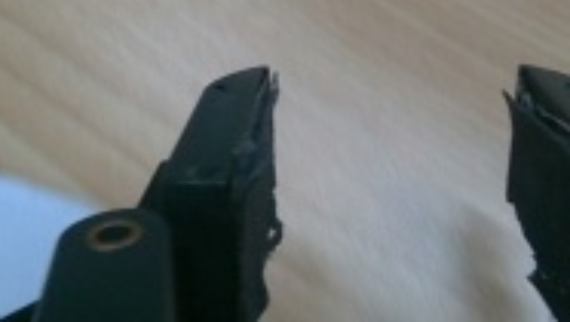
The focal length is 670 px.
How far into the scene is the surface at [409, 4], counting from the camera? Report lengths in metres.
Roughly 0.157 metres from the viewpoint.

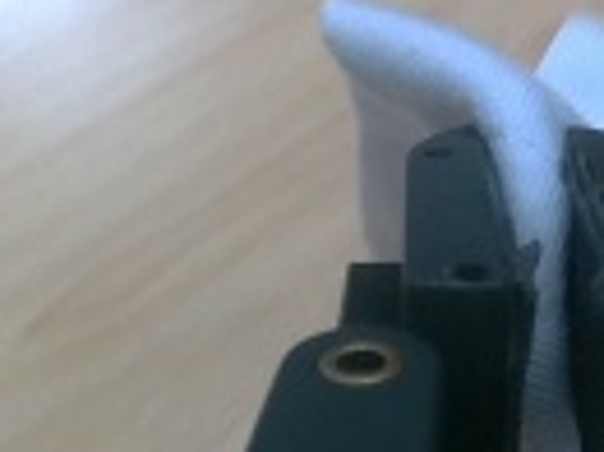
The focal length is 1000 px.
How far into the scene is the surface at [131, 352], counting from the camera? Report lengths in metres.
Roughly 0.249 metres from the viewpoint.

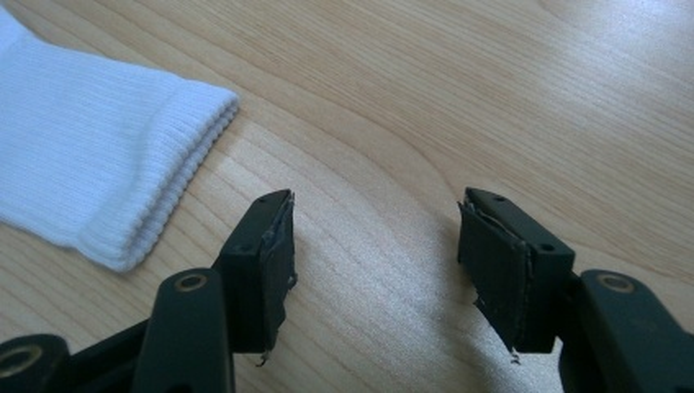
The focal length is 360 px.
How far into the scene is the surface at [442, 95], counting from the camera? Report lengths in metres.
Roughly 0.137 metres from the viewpoint.

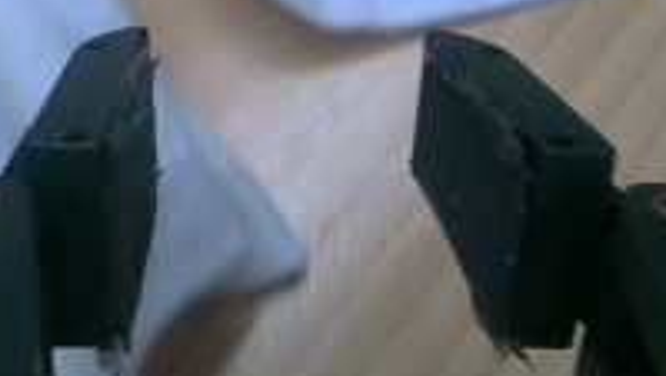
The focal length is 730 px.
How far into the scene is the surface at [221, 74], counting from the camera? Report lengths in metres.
Roughly 0.157 metres from the viewpoint.

